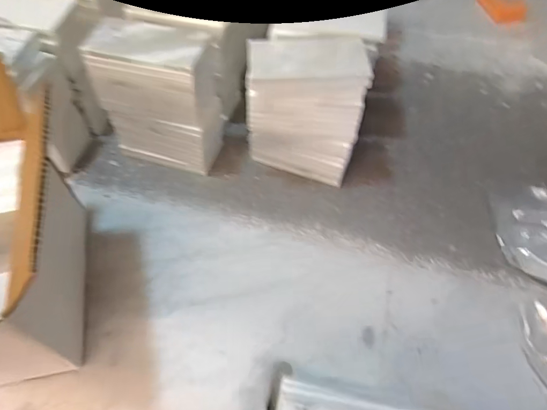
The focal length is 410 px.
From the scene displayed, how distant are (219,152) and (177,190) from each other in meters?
0.098

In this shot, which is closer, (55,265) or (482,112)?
(55,265)

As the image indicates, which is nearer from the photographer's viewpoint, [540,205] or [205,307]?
[205,307]

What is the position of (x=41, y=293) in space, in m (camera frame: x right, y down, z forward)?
(-0.269, 0.102, 0.479)

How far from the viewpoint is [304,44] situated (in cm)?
53.6

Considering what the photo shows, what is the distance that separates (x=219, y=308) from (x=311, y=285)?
12.3 cm

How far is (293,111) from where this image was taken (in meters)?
0.565

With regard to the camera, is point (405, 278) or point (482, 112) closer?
point (405, 278)

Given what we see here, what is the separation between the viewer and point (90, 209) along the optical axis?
612 millimetres

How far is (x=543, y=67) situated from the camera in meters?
0.813

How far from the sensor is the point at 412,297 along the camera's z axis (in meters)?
0.539

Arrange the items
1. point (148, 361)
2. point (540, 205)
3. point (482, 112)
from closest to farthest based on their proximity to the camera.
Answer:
point (148, 361) → point (540, 205) → point (482, 112)

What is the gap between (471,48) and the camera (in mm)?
840

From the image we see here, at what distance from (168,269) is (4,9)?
1.410ft

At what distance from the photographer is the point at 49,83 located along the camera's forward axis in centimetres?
56.0

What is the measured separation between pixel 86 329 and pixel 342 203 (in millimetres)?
391

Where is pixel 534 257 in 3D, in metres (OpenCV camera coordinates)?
(0.346, 0.069, 0.546)

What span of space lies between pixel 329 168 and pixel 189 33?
0.274 m

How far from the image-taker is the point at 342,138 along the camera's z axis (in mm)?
582

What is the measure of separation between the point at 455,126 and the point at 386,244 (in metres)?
0.280

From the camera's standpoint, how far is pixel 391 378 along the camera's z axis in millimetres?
493

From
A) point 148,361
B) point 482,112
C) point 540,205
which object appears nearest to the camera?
point 148,361

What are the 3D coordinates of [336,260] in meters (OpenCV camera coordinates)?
(0.087, 0.077, 0.569)
